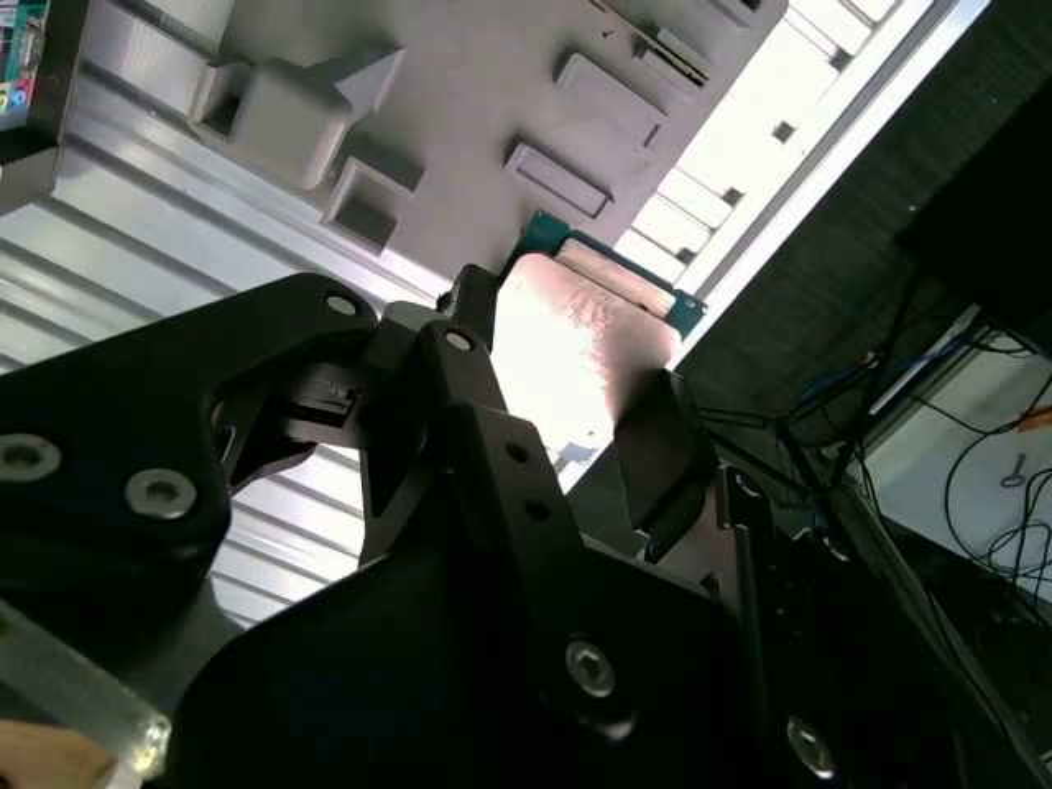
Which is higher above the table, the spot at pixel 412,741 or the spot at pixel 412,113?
spot at pixel 412,741
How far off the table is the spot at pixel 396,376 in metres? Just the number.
0.251
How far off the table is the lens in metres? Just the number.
0.344
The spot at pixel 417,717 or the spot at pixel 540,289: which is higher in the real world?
spot at pixel 417,717
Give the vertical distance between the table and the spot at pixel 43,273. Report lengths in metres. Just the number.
0.000
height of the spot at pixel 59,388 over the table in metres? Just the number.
0.287
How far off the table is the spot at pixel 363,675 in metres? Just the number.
0.307
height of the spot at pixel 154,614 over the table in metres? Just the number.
0.303
